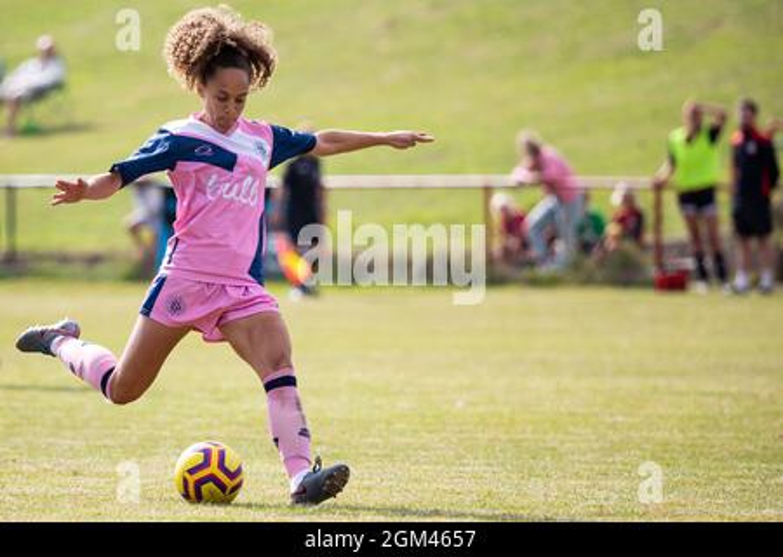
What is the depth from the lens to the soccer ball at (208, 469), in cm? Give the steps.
Edge pixels: (174, 473), (244, 473)
True span across the line of sight ~ 30.7 cm
Span in pixels = 244 - 174 = 70 px
Focal length ~ 1700 px
Distance from the camera = focal length * true span / span in pixels = 1700 * 30.7 / 70 = 745.6 cm
